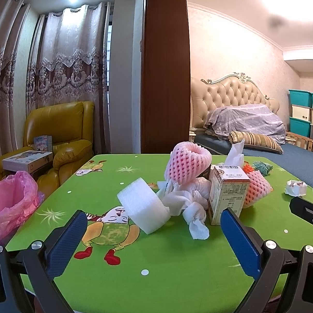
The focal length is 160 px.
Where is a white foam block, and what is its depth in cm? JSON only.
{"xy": [144, 208], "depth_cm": 22.5}
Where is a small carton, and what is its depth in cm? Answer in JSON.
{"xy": [228, 193], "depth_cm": 23.1}
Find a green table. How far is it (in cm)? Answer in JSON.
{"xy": [166, 274], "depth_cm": 17.7}
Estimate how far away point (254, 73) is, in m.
2.086
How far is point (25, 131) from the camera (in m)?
1.323
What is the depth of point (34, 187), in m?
0.318
